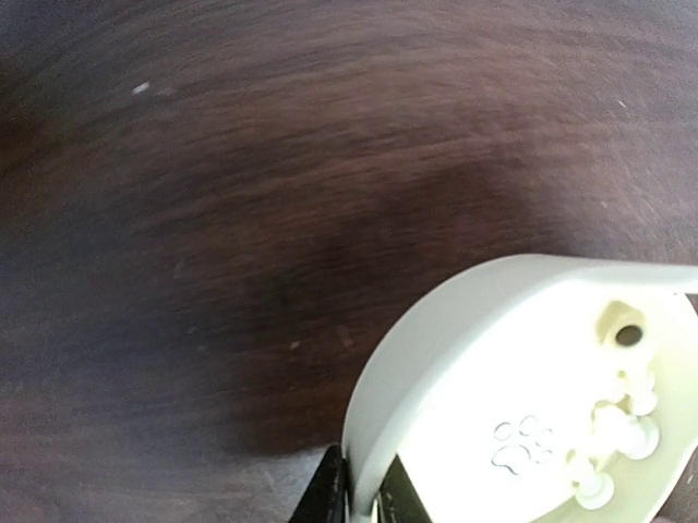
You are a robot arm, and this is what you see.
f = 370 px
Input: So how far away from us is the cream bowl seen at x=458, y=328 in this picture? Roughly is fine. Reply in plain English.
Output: From the viewpoint of this photo, the cream bowl seen at x=458, y=328 is 7 cm away.
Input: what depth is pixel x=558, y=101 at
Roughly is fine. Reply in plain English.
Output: In this image, the depth of pixel x=558, y=101 is roughly 11 cm.
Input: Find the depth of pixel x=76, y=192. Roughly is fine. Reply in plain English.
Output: From the viewpoint of this photo, pixel x=76, y=192 is 9 cm away.
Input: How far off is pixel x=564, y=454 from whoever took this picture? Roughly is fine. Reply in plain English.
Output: The depth of pixel x=564, y=454 is 11 cm.
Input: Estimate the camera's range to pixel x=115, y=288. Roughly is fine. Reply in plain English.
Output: From the viewpoint of this photo, pixel x=115, y=288 is 9 cm away.
